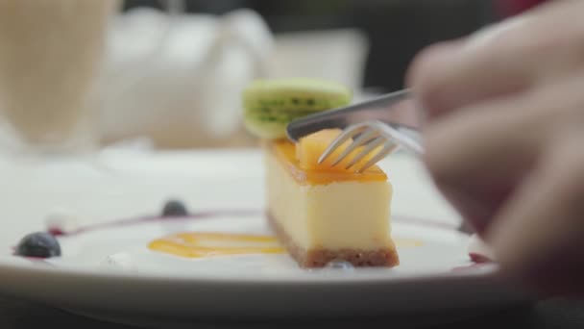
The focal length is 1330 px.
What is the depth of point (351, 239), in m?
0.416
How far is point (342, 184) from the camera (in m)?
0.413
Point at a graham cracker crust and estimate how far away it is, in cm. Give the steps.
Location: (333, 254)
Edges: (279, 240), (399, 264)
Size in pixels = sqrt((399 - 279)^2 + (264 - 240)^2) = 122 px
Real size ≈ 3.8 cm
Distance from the camera = focal length * real size / size in pixels = 1330 * 3.8 / 122 = 41.4 cm
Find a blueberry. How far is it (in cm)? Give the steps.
Location: (38, 245)
Edges: (16, 245), (60, 245)
Size in pixels = 60 - 16 = 44 px
Real size ≈ 1.4 cm
Distance from the camera = focal length * real size / size in pixels = 1330 * 1.4 / 44 = 42.3 cm
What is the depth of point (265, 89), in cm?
48.0
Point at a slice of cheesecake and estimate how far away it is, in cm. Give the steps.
Location: (328, 206)
Edges: (265, 149), (394, 265)
Size in pixels = sqrt((394 - 265)^2 + (265 - 149)^2) = 173 px
Real size ≈ 5.4 cm
Distance from the camera = focal length * real size / size in pixels = 1330 * 5.4 / 173 = 41.5 cm
